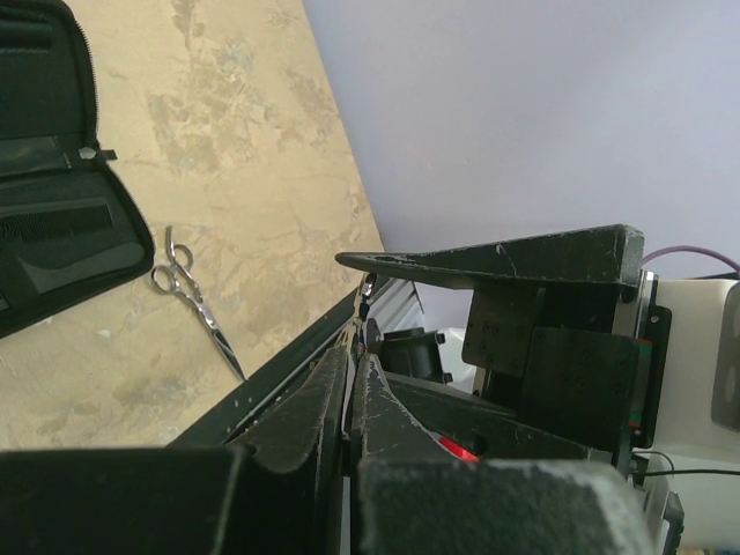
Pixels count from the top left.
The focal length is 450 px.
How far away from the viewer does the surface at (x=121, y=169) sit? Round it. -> 39cm
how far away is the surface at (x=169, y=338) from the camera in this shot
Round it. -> 40cm
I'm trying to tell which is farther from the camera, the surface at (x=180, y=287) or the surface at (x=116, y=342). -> The surface at (x=180, y=287)
